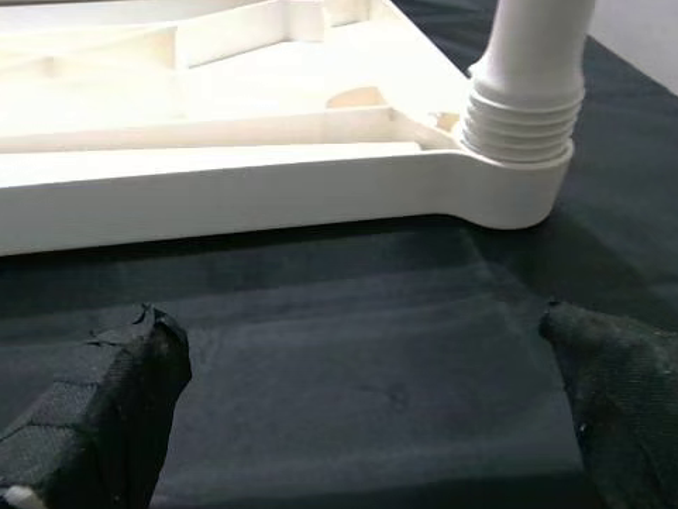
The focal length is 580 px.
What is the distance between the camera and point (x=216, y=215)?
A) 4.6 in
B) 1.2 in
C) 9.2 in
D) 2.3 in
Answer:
C)
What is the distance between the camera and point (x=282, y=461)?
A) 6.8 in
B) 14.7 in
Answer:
A)
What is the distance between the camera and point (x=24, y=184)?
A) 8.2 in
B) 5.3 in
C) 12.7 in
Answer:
A)
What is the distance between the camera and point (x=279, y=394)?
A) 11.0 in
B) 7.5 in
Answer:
B)
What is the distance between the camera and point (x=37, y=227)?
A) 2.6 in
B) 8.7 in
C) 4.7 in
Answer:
B)
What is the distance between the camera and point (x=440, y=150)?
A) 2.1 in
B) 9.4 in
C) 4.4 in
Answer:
B)
